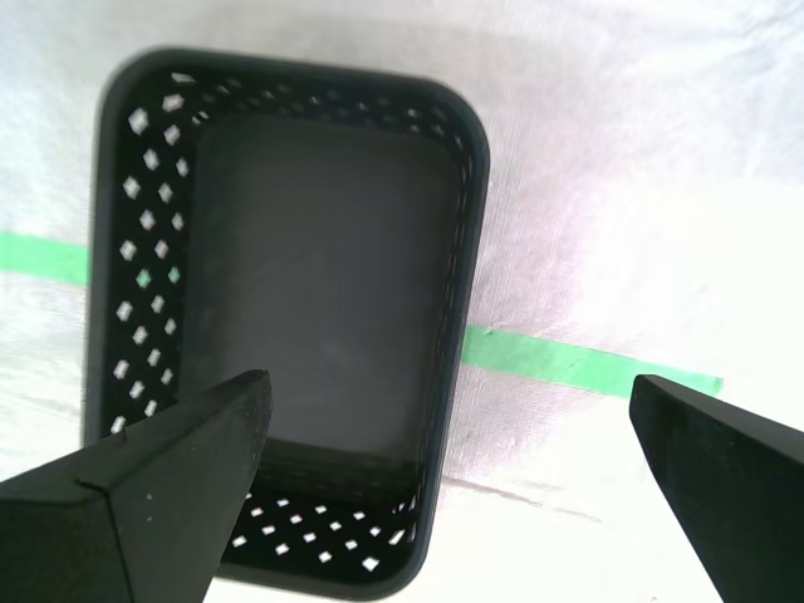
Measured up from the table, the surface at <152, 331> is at 2.6 centimetres.
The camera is 22.6 centimetres above the table.
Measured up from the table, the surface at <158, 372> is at 2.0 centimetres.
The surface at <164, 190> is 2.4 centimetres above the table.
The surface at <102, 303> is 5.6 centimetres above the table.
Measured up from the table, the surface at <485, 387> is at 0.0 centimetres.
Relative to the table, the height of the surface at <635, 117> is 0.0 centimetres.
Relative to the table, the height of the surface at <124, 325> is 4.5 centimetres.
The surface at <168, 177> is 2.3 centimetres above the table.
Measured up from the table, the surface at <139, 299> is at 3.6 centimetres.
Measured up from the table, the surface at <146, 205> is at 3.6 centimetres.
